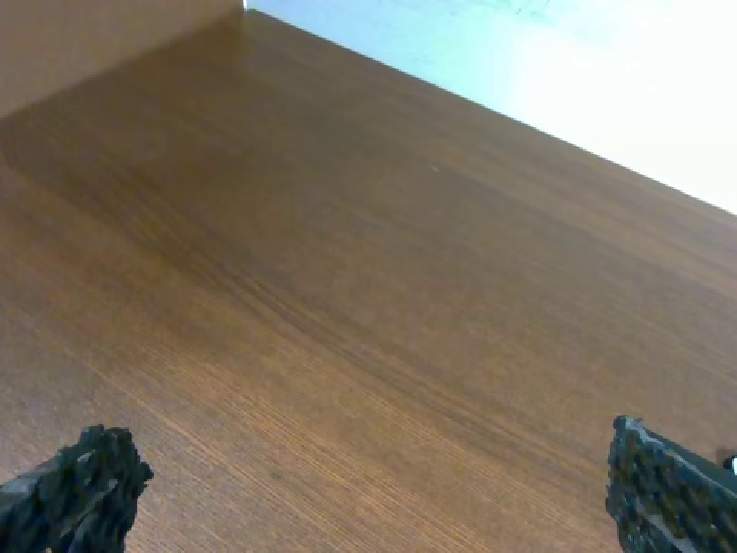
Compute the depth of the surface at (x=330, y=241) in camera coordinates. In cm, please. 44.4
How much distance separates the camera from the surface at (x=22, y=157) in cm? 46.4
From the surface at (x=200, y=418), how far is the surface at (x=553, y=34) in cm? 51.9
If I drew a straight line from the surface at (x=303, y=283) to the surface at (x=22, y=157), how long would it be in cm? 29.6
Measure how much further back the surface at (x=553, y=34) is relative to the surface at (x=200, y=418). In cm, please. 20.9
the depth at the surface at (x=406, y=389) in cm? 36.1
